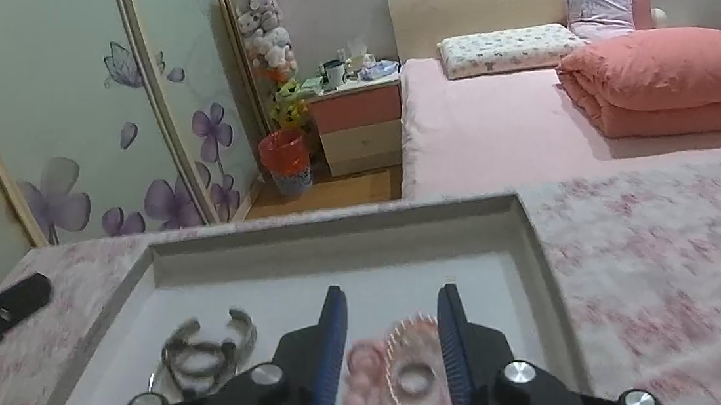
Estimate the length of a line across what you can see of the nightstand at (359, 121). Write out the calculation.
True size ≈ 47.1 cm
Edges: (351, 80), (369, 169)
Size in the image = sqrt((369 - 351)^2 + (169 - 80)^2) = 91 px
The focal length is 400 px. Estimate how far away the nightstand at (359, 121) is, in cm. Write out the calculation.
Depth = focal length * true size / size in the image = 400 * 47.1 / 91 = 207.0 cm
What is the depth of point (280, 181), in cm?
203.1
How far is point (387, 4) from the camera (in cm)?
196.9
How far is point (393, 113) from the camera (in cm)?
193.6
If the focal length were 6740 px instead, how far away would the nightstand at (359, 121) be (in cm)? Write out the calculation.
Depth = focal length * true size / size in the image = 6740 * 47.1 / 91 = 3488.5 cm
